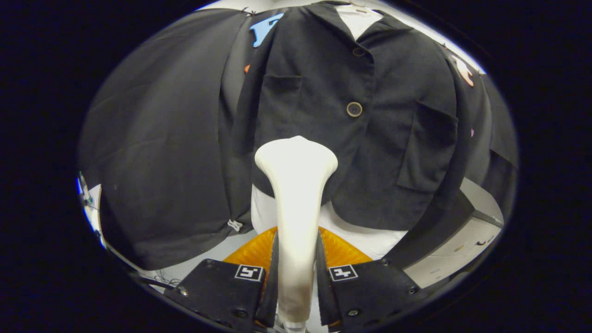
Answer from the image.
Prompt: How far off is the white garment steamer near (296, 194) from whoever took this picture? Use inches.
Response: About 5.3in.

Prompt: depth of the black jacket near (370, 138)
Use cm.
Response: About 21.2cm.

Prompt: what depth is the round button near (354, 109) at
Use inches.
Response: About 7.8in.

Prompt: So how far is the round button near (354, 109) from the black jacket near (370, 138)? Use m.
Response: About 0.058m.

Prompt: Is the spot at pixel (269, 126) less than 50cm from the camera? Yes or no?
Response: Yes.

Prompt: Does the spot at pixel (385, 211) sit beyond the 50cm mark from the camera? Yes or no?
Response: No.

